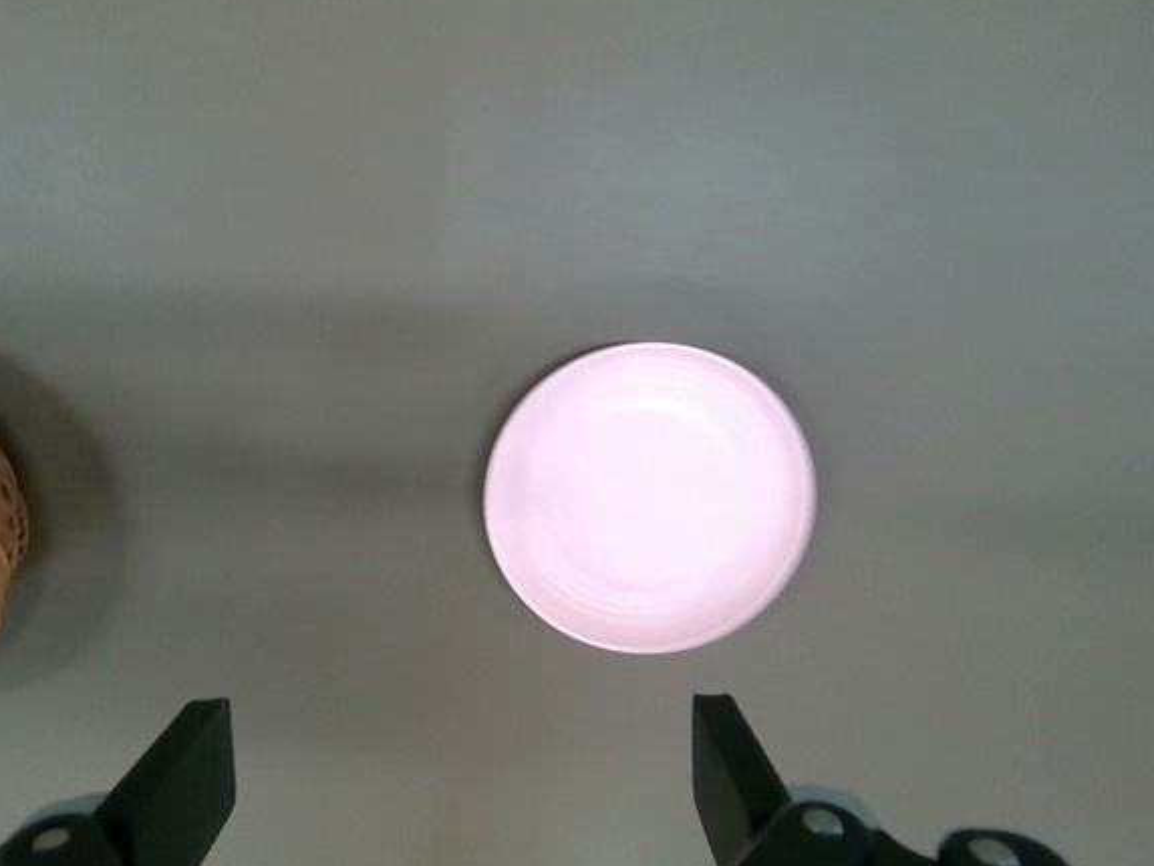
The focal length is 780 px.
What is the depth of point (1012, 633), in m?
0.511
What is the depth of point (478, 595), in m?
0.516
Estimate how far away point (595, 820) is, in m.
0.552
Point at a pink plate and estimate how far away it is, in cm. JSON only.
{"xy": [651, 488], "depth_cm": 48.8}
